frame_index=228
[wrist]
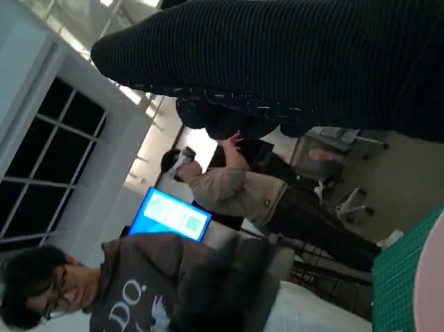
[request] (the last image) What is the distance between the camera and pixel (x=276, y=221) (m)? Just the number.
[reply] 1.62
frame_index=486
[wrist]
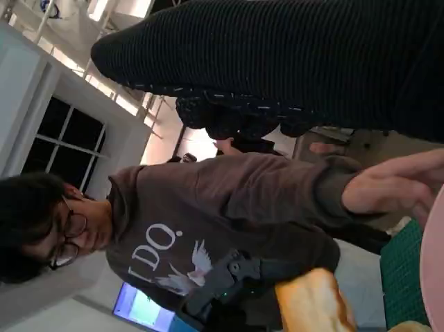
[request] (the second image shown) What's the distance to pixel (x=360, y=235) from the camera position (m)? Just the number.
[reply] 1.62
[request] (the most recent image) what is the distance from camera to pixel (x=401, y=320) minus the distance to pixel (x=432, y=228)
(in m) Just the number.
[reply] 0.17
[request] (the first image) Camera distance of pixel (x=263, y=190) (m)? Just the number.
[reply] 1.64
